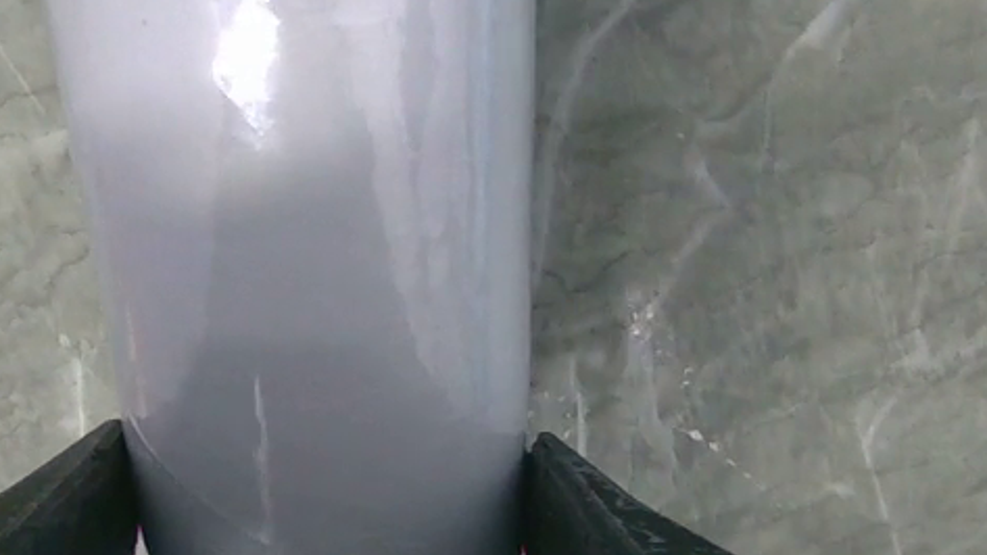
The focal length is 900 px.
Question: For alignment with the white tube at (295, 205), what lateral step should the arm take?
Answer: 0.2 centimeters left.

Question: Estimate depth: the white tube.
A. 9.4 centimeters
B. 6.1 centimeters
C. 14.4 centimeters
D. 4.0 centimeters
Answer: A.

